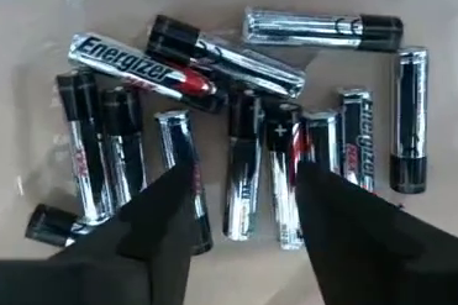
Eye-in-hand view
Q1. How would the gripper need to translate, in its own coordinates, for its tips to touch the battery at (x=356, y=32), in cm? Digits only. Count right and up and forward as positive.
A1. [3.2, 3.8, 2.2]

